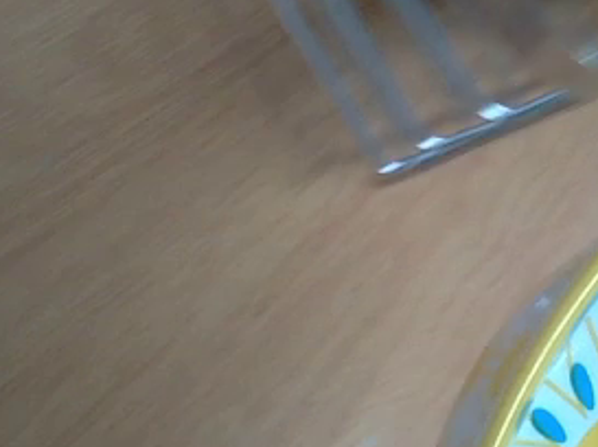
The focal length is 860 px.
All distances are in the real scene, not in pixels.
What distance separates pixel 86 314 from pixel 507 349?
15.8 centimetres

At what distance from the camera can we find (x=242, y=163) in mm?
271

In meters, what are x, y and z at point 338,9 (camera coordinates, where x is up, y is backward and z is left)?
(0.076, -0.313, -0.015)

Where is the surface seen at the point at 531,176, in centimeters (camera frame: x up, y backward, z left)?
(1.8, -32.5, -9.0)

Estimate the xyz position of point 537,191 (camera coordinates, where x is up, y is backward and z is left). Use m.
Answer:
(0.013, -0.324, -0.092)

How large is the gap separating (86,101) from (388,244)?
0.332 ft

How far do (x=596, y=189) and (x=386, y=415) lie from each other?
0.475 ft

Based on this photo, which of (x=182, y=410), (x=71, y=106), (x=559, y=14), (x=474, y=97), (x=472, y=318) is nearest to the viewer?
(x=182, y=410)

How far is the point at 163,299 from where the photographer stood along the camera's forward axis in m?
0.24

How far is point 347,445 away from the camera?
0.25 m

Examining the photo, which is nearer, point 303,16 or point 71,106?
point 71,106

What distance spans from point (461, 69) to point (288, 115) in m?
0.08

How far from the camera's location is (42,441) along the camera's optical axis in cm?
21.6

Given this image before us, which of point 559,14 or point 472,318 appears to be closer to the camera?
point 472,318

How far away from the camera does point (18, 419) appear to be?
216 millimetres

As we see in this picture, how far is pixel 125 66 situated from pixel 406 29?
111mm

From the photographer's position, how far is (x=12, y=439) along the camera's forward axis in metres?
0.21

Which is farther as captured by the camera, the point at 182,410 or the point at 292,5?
the point at 292,5

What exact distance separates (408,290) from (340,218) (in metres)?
0.03

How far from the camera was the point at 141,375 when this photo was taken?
0.762 feet

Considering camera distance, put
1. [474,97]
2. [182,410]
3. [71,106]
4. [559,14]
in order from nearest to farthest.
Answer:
[182,410] → [71,106] → [474,97] → [559,14]

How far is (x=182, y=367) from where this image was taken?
0.24 meters

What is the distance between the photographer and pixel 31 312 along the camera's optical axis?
22.8cm
